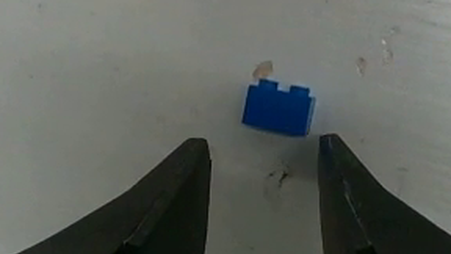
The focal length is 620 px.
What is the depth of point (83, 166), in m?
0.165
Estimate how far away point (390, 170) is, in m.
0.150
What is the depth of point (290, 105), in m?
0.149
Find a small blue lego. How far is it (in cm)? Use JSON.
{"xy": [276, 112], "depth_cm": 14.9}
